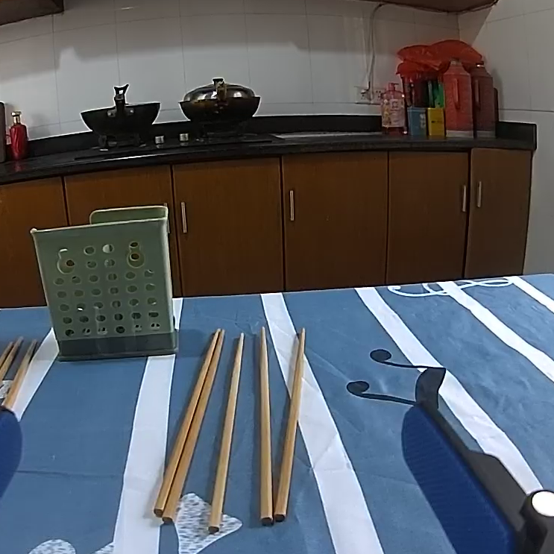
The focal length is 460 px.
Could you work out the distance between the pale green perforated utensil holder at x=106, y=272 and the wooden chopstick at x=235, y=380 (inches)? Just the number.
6.4
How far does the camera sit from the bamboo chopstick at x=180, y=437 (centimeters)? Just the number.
33.5
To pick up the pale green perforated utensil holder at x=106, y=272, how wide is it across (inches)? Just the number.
5.1
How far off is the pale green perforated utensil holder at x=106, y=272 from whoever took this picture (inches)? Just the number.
17.3
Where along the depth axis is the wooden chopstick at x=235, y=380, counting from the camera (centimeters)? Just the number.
41.4
